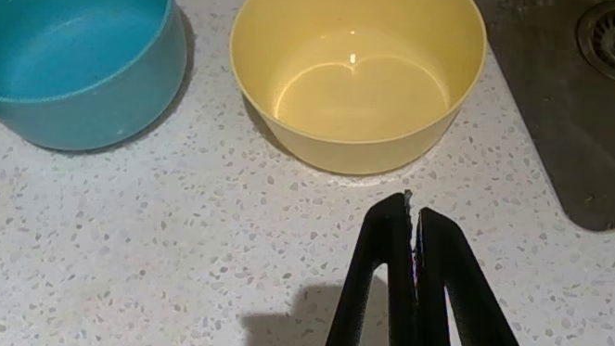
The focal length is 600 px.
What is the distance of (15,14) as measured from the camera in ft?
1.087

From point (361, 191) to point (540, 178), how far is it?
86mm

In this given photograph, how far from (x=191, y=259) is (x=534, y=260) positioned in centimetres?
15.5

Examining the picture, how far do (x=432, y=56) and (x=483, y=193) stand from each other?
78 millimetres

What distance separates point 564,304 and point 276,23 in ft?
0.648

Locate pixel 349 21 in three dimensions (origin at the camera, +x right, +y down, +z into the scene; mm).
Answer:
(23, -80, 331)

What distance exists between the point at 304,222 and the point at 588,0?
1.667ft

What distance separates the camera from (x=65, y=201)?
0.975ft

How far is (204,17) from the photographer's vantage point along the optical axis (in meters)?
0.358

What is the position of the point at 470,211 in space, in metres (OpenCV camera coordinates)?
(0.076, 0.018, 0.276)

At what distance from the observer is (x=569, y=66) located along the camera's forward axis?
0.596 metres

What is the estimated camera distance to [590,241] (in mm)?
261

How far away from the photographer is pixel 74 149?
0.313 m

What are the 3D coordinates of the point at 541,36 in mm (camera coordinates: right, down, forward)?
(239, -139, 617)

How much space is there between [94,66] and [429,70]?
0.583 ft

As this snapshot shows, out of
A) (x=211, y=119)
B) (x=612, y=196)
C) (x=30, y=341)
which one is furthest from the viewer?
(x=612, y=196)

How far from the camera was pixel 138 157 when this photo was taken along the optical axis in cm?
30.8

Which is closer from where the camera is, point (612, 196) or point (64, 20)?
point (64, 20)

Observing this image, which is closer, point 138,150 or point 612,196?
point 138,150

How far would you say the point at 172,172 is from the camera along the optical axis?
0.302 m

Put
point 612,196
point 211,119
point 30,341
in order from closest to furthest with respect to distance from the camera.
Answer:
1. point 30,341
2. point 211,119
3. point 612,196

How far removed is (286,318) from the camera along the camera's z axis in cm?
25.7
